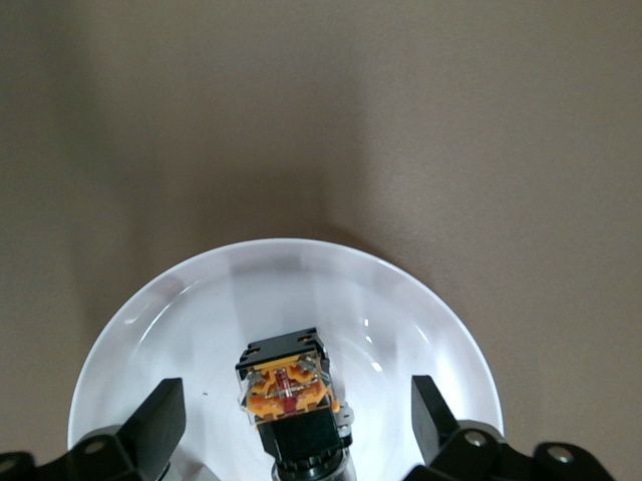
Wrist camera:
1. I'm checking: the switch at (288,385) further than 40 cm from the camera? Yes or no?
No
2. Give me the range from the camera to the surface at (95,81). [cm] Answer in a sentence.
The estimated depth of the surface at (95,81) from the camera is 16.4 cm.
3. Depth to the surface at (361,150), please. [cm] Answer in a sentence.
The surface at (361,150) is at a depth of 16.8 cm.
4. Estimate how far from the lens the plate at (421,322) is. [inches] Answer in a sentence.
Looking through the camera, the plate at (421,322) is about 6.6 in away.
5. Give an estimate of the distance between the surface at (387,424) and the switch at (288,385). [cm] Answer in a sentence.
The segment joining the surface at (387,424) and the switch at (288,385) has a length of 5.8 cm.
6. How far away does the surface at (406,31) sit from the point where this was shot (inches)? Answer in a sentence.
The surface at (406,31) sits 6.4 in from the camera.
